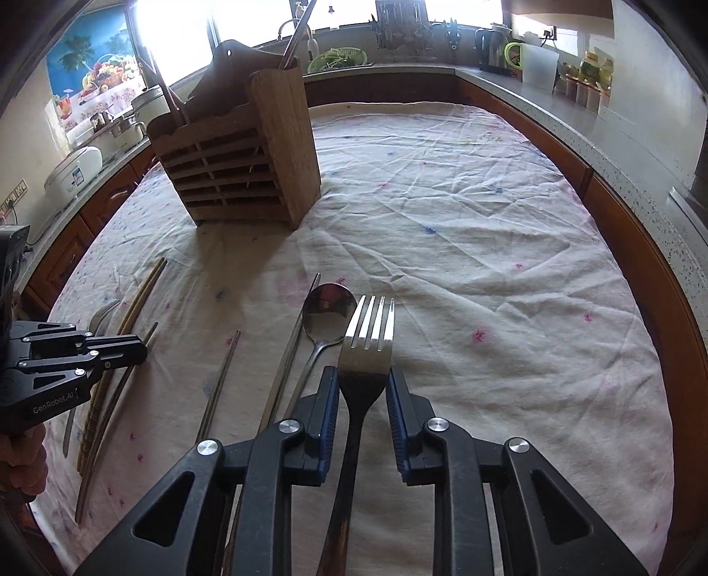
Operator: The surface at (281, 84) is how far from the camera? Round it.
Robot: 0.15 m
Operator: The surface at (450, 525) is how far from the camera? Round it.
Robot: 0.04 m
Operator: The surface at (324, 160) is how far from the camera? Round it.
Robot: 0.31 m
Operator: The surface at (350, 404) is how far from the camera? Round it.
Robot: 0.11 m
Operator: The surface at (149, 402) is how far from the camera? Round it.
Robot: 0.14 m
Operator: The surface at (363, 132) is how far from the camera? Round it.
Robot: 0.36 m
